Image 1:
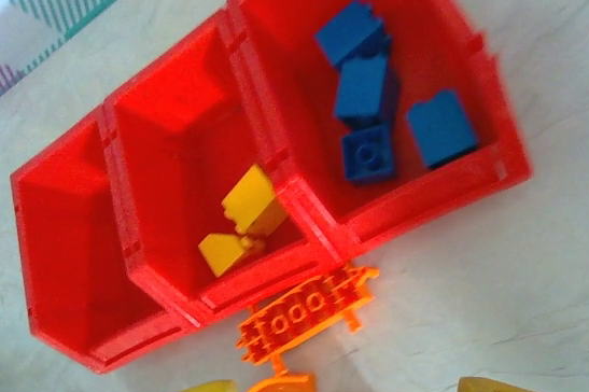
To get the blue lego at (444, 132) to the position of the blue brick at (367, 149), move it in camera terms 0.043 metres to the left, 0.003 metres down and 0.030 metres forward.
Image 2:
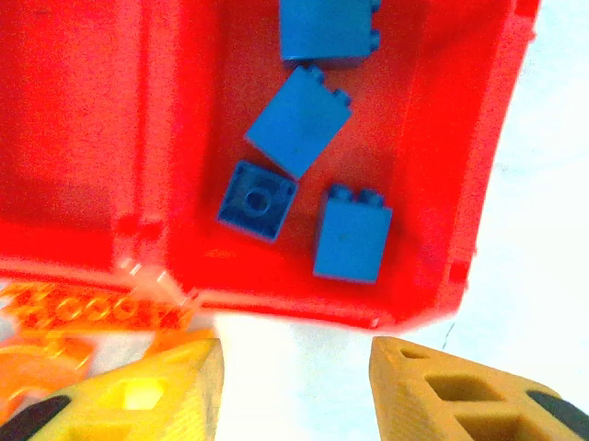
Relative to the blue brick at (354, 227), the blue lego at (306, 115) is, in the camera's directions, 0.024 metres to the left, 0.050 metres up and 0.014 metres back.
